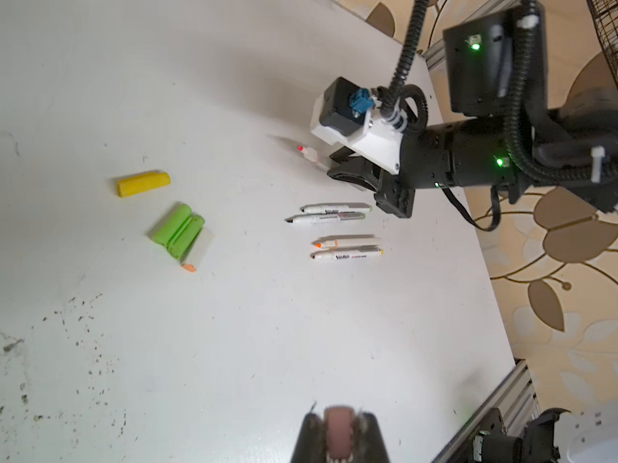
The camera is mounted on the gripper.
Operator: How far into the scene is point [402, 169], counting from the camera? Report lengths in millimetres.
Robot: About 314 millimetres.
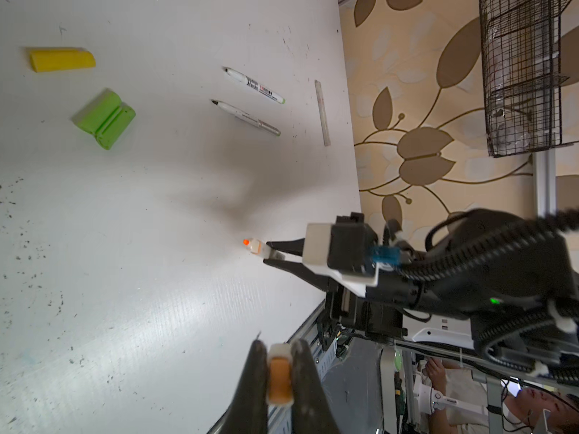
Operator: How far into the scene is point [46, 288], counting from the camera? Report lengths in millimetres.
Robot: About 171 millimetres.
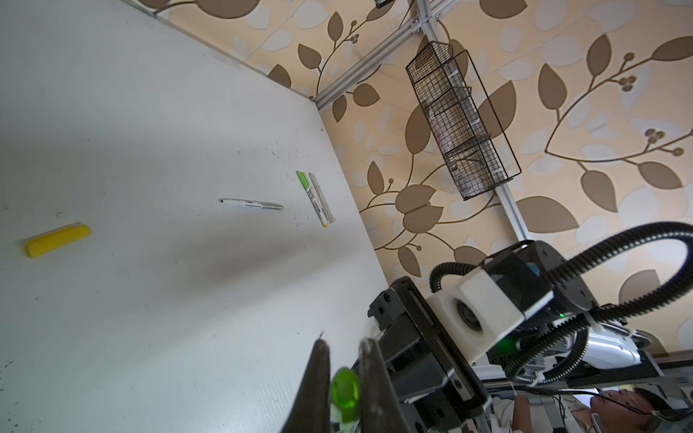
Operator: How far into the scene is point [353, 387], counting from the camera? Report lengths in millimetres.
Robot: About 84 millimetres.
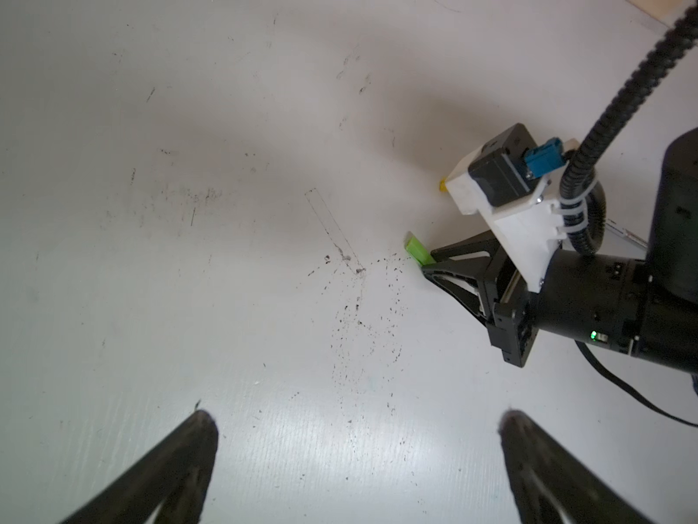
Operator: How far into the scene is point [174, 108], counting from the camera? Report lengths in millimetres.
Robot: About 246 millimetres.
